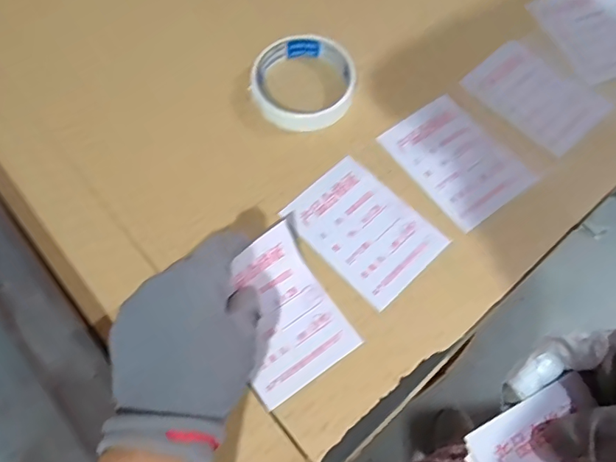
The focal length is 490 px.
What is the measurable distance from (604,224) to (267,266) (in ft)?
4.230

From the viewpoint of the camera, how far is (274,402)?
31.4 centimetres

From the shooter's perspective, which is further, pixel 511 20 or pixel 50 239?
pixel 511 20

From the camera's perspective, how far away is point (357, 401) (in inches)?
12.50

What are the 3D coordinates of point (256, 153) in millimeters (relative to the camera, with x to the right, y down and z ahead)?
(-42, -63, 397)

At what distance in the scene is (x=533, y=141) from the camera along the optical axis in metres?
0.397

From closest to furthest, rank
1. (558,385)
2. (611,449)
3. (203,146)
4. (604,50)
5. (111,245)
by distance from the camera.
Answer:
1. (611,449)
2. (558,385)
3. (111,245)
4. (203,146)
5. (604,50)

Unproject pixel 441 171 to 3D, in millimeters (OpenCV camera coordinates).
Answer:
(106, -48, 386)

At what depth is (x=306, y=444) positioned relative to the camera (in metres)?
0.305

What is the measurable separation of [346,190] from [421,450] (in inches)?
36.50

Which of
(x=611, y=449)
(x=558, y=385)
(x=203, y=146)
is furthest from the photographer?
(x=203, y=146)

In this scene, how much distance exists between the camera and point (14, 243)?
1.110 ft

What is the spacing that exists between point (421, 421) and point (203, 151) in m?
0.935

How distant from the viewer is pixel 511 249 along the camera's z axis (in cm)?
36.1

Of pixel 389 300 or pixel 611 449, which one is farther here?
pixel 389 300

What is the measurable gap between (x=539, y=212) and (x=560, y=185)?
32 mm

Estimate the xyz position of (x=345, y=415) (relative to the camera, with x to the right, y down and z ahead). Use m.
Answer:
(0.024, 0.119, 0.313)

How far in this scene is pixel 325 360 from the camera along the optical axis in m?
0.327

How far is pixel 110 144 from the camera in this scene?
400 millimetres

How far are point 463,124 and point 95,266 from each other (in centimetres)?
30.9

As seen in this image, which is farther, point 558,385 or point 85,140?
point 85,140

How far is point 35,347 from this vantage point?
0.307 meters

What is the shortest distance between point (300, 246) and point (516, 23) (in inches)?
11.34
